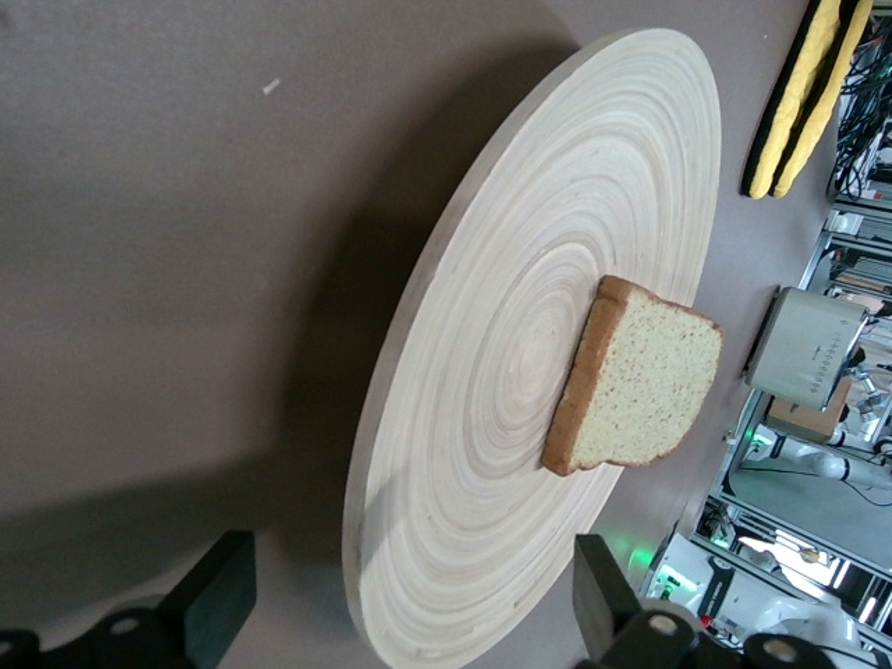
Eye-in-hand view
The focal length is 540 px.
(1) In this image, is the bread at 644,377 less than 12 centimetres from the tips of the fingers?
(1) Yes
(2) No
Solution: (2)
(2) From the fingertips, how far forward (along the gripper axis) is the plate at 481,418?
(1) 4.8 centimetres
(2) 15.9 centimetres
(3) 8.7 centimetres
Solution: (3)
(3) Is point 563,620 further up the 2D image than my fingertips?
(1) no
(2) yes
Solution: (1)
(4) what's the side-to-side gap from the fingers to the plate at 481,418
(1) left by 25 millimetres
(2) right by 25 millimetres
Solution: (2)
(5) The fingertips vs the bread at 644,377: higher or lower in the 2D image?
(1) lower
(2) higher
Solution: (1)
